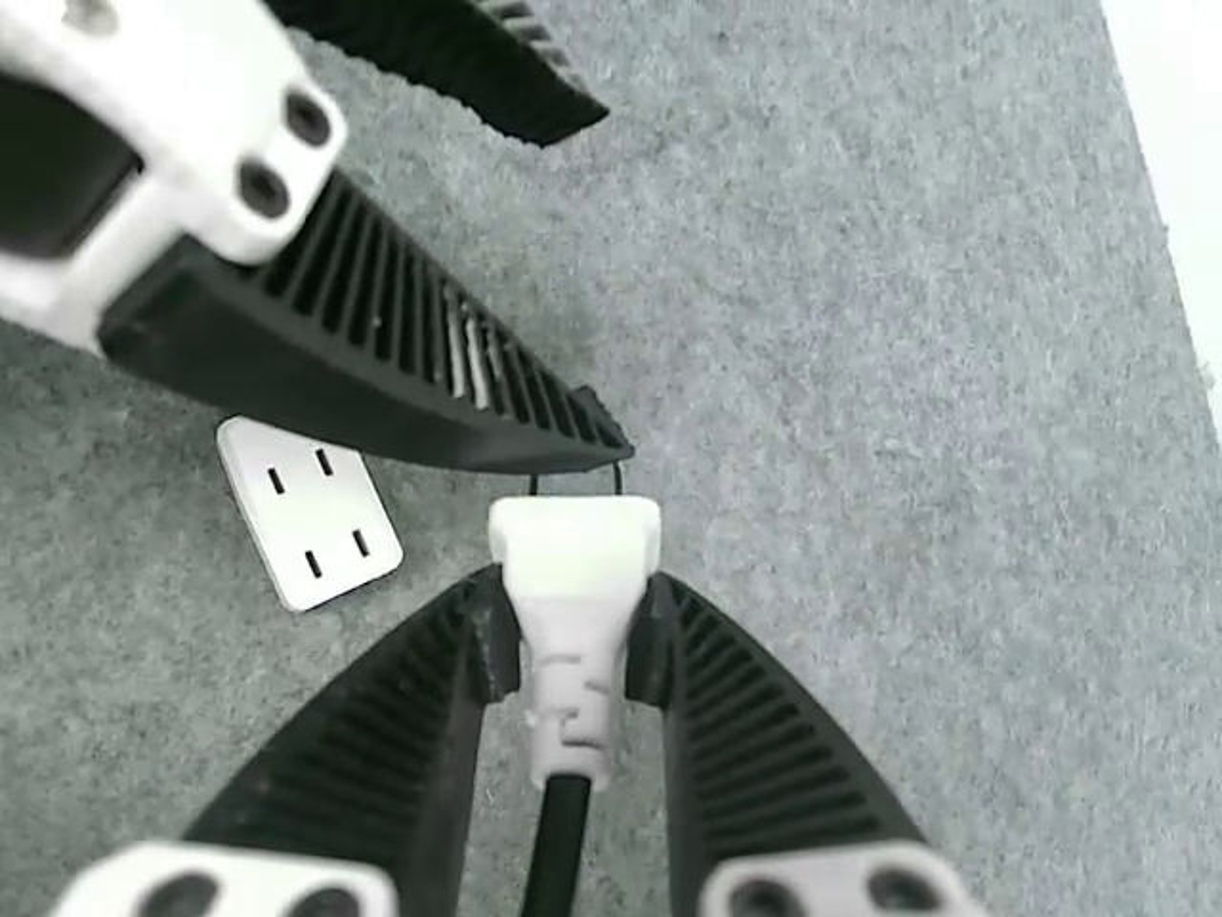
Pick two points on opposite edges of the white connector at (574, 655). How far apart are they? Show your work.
Actual size ≈ 3.8 cm
Edge pixels: (574, 497), (574, 774)
Size in the image = 774 - 497 = 277 px
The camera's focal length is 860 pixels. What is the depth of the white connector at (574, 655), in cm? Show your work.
Distance from the camera = focal length × actual size / size in the image = 860 × 3.8 / 277 = 11.8 cm
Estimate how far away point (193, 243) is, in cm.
8.0
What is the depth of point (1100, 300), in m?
0.39
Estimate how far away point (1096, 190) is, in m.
0.40
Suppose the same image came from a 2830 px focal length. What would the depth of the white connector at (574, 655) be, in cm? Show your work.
Distance from the camera = focal length × actual size / size in the image = 2830 × 3.8 / 277 = 38.8 cm
